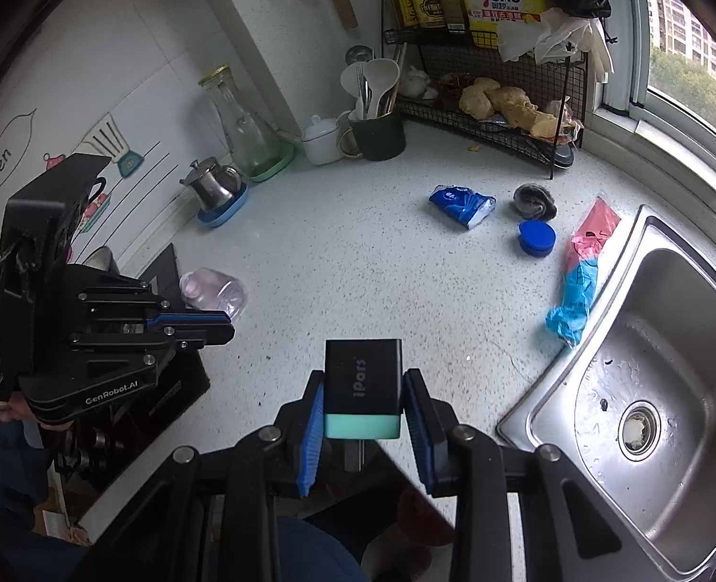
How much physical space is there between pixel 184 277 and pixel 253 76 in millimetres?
430

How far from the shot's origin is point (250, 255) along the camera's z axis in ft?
1.41

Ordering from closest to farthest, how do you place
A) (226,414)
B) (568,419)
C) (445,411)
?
1. (445,411)
2. (568,419)
3. (226,414)

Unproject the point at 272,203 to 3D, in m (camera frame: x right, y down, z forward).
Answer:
(-0.156, -0.160, 0.492)

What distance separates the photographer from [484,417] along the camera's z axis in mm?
214

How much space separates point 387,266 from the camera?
1.097ft

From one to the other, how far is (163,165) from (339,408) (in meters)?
0.65

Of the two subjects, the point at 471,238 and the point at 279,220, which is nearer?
the point at 471,238

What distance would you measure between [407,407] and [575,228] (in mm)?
325

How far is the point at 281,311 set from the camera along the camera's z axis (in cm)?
34.9

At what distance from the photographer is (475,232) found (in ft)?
1.05

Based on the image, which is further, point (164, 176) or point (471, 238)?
point (164, 176)

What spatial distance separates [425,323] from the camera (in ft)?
0.93

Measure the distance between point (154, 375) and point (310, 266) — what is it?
0.915ft

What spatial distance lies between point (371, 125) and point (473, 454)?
0.46 m

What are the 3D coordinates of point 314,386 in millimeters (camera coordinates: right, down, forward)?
(-16, 35, 101)

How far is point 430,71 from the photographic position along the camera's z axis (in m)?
0.46

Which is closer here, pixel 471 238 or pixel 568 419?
pixel 568 419

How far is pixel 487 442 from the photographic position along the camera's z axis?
0.218ft

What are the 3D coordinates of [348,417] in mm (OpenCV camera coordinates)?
(-4, 48, 101)

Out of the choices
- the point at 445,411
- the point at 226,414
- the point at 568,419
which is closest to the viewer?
the point at 445,411

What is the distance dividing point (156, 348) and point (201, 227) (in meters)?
0.51

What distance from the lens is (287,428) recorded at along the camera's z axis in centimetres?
7.7
